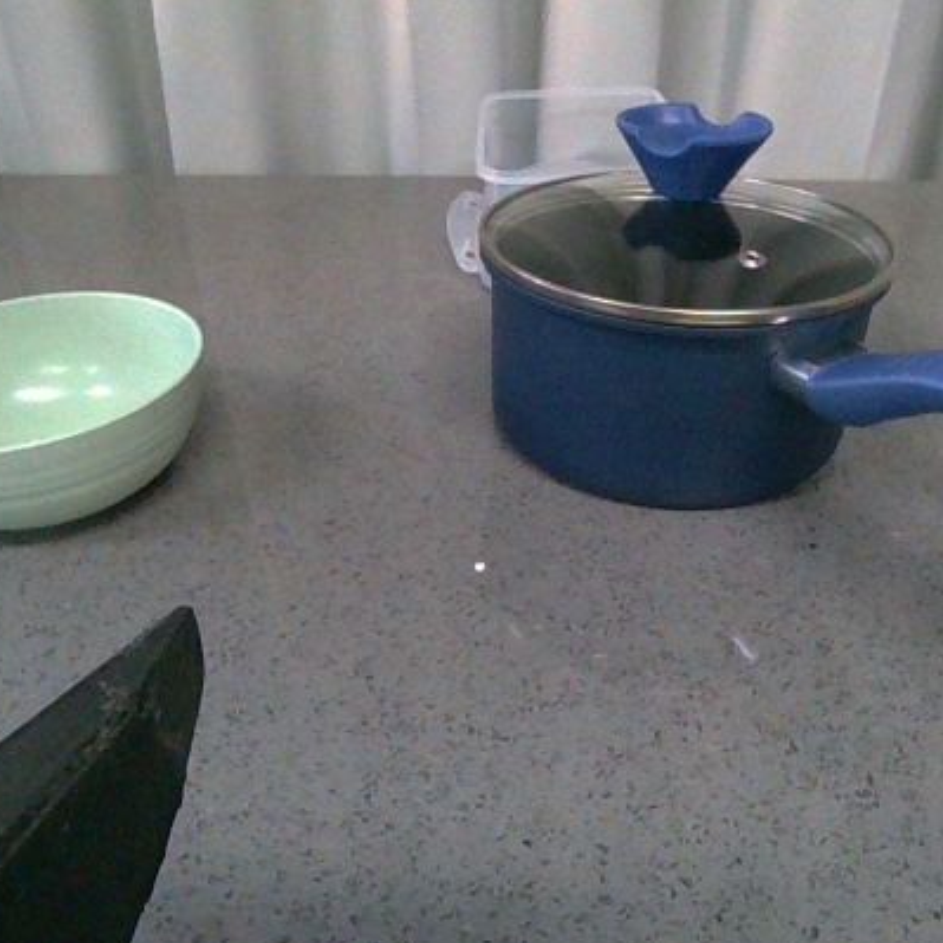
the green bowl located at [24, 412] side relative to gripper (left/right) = left
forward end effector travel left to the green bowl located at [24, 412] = 29.0 cm
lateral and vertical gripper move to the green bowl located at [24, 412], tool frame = left 22.0 cm; down 13.7 cm
